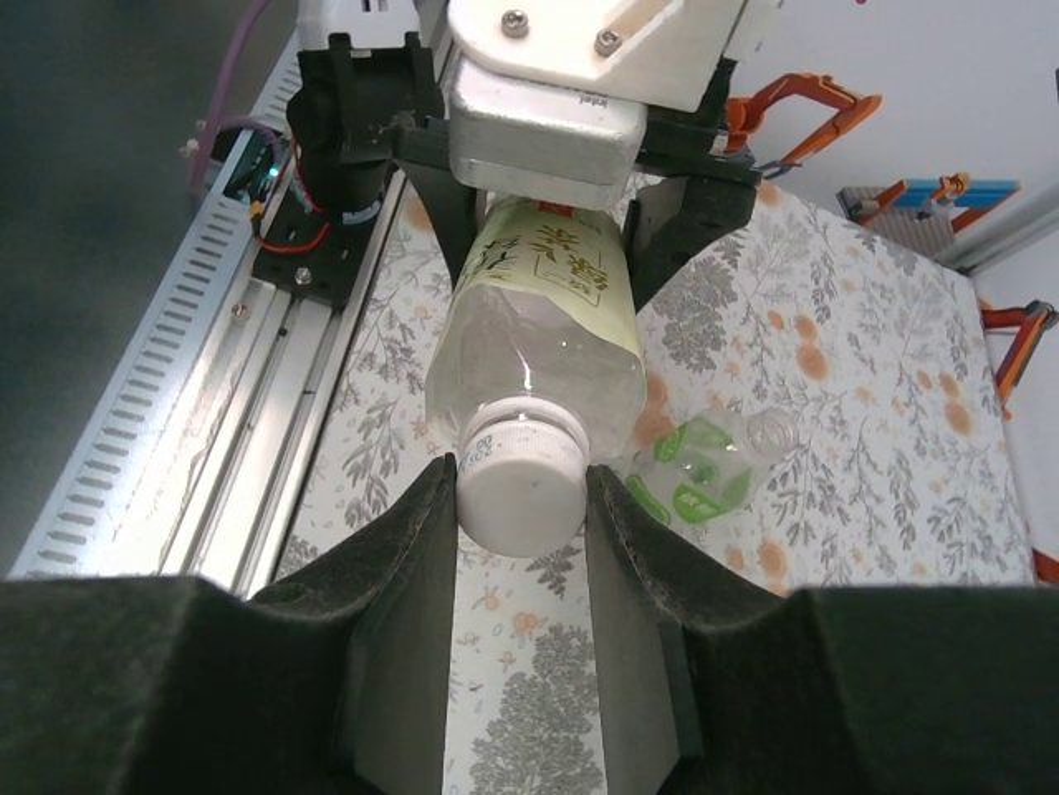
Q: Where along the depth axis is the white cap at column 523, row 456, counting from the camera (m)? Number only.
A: 0.137
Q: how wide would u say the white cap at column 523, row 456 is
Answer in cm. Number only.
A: 2.7
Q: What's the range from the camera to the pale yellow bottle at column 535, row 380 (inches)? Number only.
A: 6.6
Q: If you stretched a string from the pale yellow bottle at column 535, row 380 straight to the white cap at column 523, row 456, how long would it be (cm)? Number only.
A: 3.5
